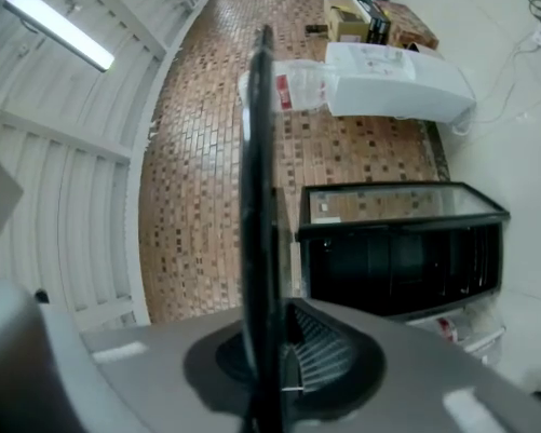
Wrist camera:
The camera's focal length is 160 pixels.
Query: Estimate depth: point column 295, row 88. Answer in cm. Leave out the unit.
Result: 62.2
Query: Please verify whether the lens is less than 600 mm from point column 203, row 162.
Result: no
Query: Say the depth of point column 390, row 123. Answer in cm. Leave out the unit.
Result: 79.7
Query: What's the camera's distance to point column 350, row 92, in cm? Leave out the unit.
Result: 56.0
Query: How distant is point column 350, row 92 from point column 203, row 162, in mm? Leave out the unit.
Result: 953
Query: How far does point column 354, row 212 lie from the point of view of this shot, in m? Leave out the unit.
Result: 0.767
